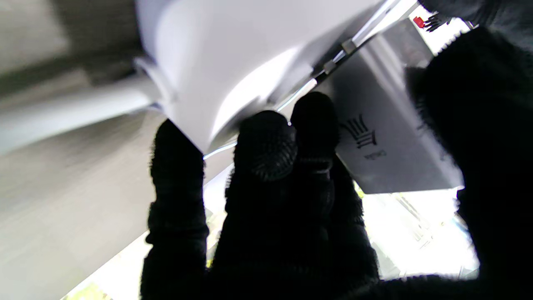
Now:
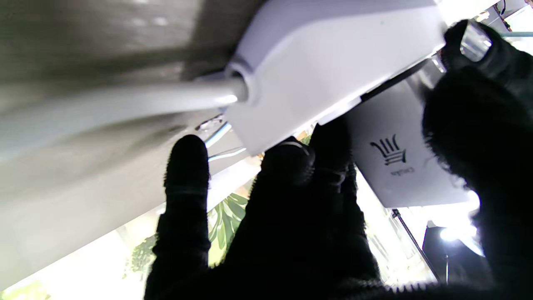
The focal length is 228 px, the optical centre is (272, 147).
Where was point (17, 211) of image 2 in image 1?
[13, 234]
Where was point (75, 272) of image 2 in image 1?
[121, 270]
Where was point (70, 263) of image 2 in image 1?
[115, 263]
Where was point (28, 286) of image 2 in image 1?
[84, 288]
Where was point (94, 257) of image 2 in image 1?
[135, 255]
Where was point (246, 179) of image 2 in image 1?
hidden
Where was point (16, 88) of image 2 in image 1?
out of view
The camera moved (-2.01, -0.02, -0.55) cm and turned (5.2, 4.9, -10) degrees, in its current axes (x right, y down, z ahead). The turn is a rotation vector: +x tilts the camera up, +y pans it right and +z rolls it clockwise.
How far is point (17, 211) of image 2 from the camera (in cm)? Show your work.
In image 1: (13, 234)
Lens distortion: too large to triangulate
Estimated depth ~ 7.8 cm
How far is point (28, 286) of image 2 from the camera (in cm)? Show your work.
In image 1: (84, 288)
Lens distortion: too large to triangulate
Estimated depth ~ 33.2 cm
